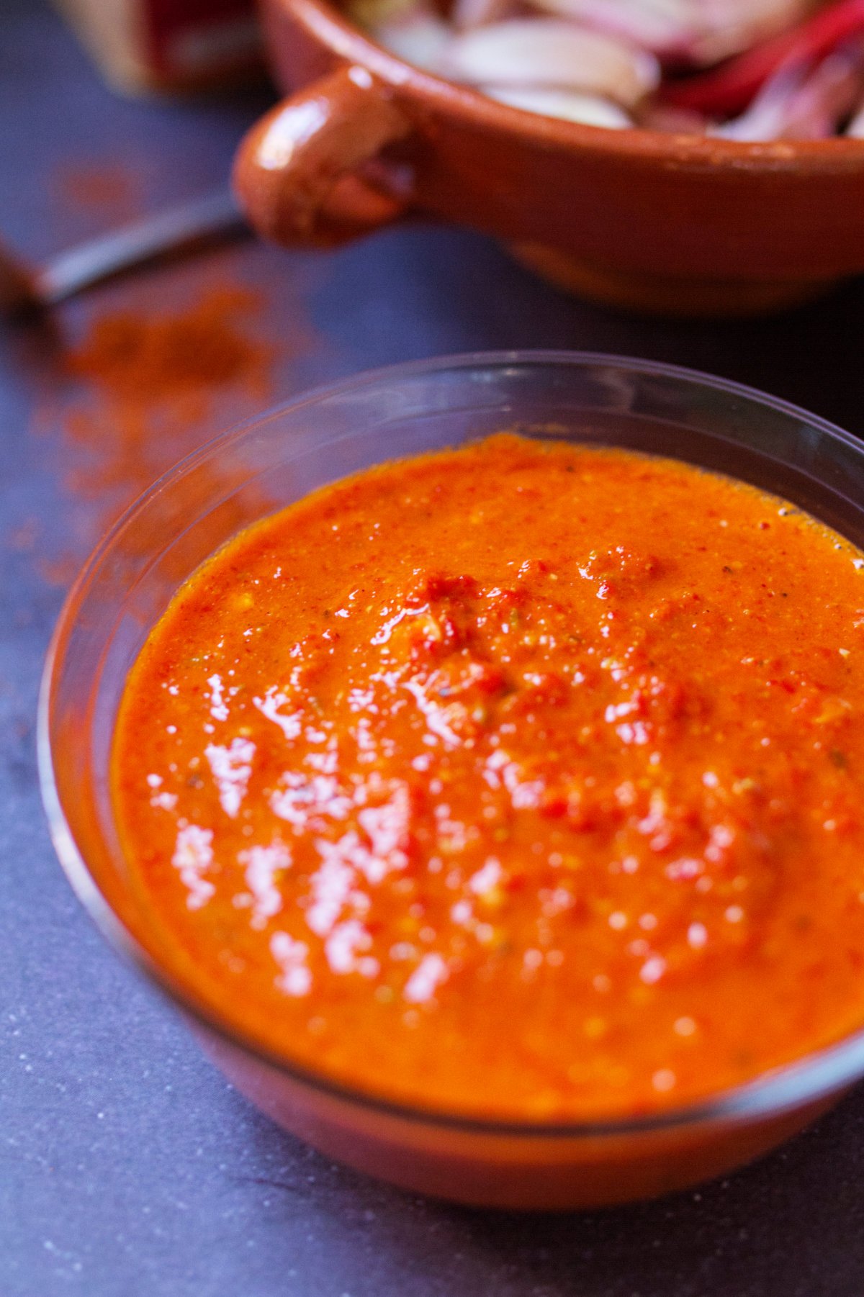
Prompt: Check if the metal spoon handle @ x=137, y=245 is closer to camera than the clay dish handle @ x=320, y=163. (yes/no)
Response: No

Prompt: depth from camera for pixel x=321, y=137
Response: 298 mm

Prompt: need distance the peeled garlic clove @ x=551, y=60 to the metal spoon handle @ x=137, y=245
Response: 86 mm

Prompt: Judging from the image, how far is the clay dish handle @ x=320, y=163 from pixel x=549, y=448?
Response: 54 mm

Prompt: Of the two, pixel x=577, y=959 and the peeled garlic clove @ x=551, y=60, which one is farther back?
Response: The peeled garlic clove @ x=551, y=60

